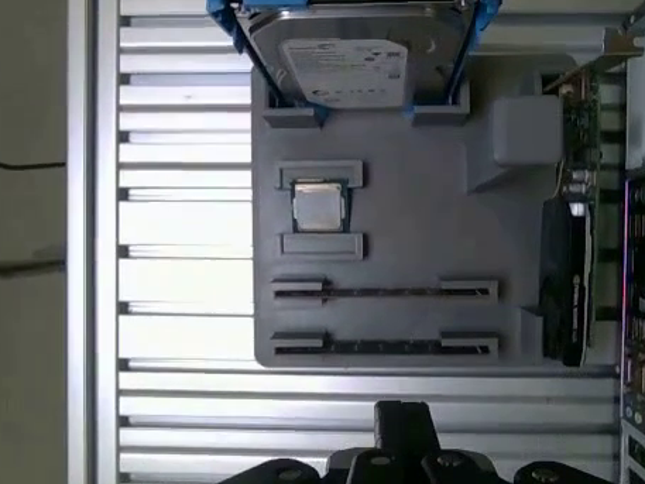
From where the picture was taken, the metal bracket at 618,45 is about 23.9 cm away.
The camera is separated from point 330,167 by 36.2 cm.
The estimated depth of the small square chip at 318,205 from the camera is 36.3 cm.
